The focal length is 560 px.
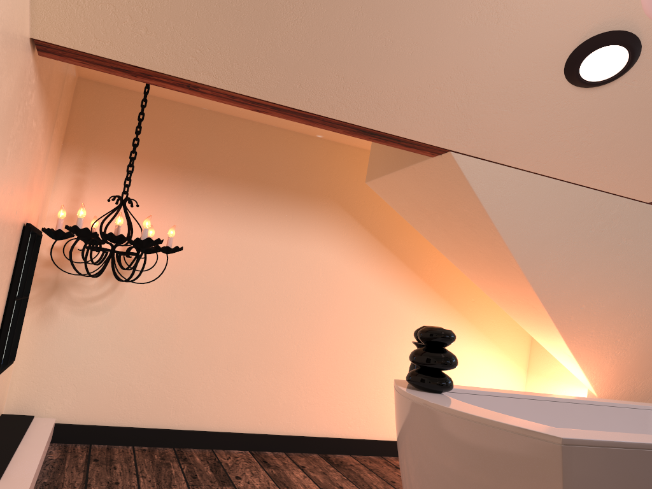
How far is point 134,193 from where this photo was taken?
3083 mm

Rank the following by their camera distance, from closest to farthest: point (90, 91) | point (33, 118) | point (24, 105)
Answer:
point (24, 105) < point (33, 118) < point (90, 91)

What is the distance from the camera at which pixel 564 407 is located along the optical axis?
7.11ft

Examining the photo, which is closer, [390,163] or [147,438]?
[390,163]

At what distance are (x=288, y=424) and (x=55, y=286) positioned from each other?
152 centimetres

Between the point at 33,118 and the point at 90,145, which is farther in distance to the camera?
the point at 90,145

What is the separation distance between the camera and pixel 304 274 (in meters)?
3.42

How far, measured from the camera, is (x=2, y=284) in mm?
2115

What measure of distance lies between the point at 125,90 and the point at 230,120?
1.94 ft

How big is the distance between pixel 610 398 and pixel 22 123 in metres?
3.52

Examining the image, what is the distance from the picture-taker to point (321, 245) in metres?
3.46

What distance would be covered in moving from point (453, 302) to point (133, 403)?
2.10 metres

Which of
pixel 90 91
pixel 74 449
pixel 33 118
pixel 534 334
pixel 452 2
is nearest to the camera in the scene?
pixel 452 2

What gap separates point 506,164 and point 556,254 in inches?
24.5

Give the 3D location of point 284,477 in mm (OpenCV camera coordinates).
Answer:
(-210, 1075, 2885)

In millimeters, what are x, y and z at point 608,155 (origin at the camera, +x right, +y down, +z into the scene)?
(1161, -458, 2320)

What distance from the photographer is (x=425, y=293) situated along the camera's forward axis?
372cm

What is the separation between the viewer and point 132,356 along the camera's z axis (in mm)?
3061

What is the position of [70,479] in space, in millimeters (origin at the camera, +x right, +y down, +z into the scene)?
(-1103, 915, 2435)

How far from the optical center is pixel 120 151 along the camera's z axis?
3.07m

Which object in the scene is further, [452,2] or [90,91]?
[90,91]

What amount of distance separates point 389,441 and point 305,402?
2.08 feet

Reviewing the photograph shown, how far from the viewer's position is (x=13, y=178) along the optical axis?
1.91 m
